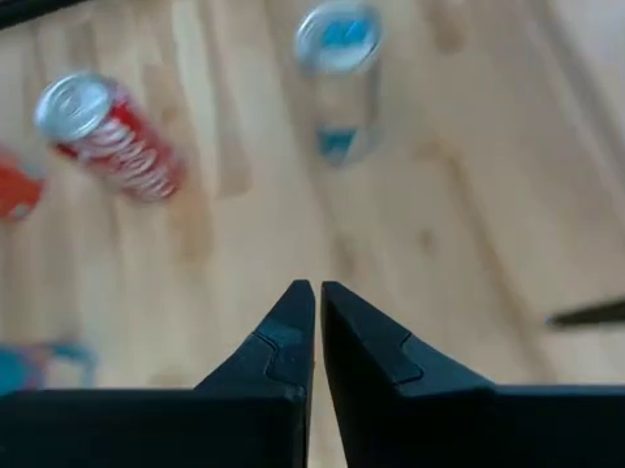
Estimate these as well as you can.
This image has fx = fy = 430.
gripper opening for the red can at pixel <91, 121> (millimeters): 55
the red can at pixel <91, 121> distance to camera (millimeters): 276
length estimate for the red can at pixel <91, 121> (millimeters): 126
